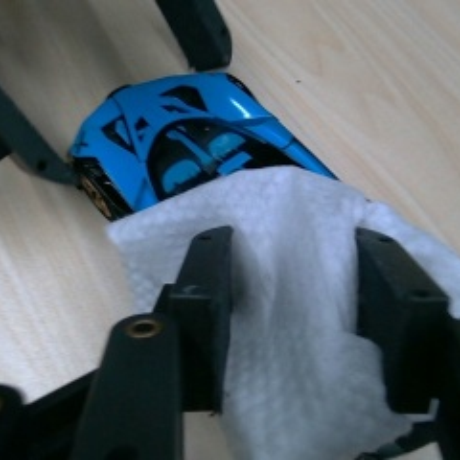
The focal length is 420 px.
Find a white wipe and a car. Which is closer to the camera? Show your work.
White wipe: pixel (307, 411), depth ~ 7.9 cm
Car: pixel (179, 129), depth ~ 14.2 cm
Depths: 7.9 < 14.2
Closer to the camera: white wipe
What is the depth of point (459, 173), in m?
0.178
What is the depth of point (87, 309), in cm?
13.3
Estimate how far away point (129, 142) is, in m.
0.140
